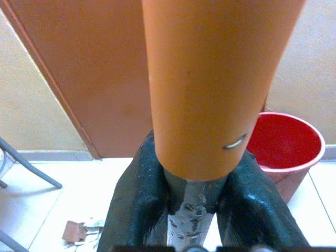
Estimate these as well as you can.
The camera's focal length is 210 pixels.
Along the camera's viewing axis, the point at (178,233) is 84 mm out.
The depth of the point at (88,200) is 956 mm.
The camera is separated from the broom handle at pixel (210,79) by 47 mm.
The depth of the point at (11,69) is 843 mm.
